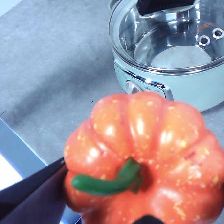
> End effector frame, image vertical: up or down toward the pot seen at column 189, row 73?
up
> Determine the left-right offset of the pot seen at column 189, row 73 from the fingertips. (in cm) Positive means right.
6.4
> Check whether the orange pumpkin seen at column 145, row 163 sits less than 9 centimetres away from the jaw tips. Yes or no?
yes
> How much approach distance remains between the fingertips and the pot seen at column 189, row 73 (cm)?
19.6
